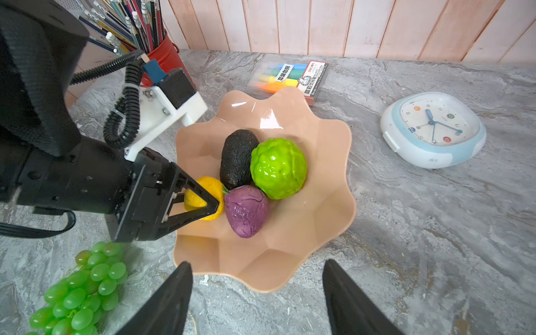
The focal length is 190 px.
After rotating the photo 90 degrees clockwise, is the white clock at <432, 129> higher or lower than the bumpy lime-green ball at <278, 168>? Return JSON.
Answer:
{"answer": "lower"}
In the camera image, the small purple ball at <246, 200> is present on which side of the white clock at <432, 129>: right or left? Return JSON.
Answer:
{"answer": "left"}
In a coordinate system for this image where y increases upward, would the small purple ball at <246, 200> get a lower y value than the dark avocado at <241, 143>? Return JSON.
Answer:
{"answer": "yes"}
